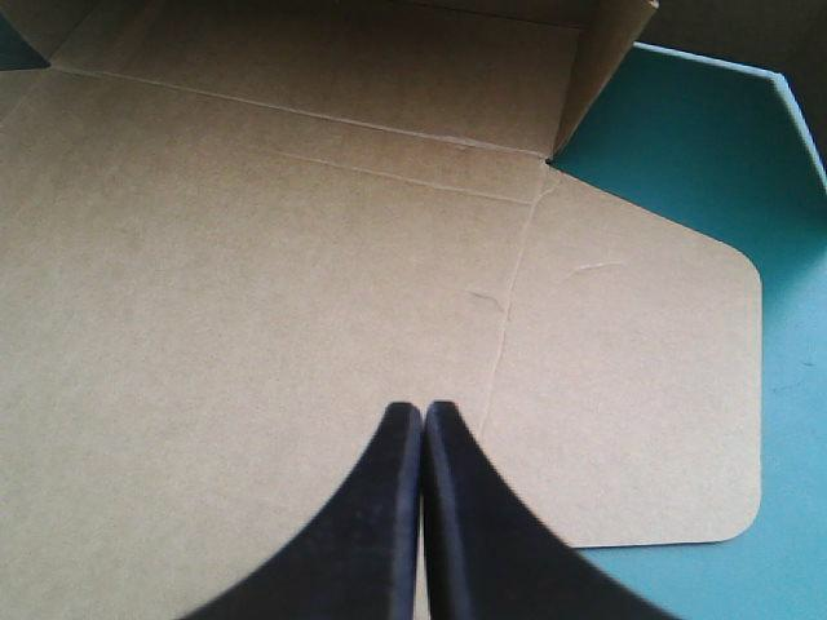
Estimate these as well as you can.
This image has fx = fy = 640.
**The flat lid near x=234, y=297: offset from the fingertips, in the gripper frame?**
7.7 centimetres left, 2.9 centimetres down and 14.7 centimetres forward

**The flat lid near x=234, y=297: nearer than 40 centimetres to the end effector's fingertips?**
yes

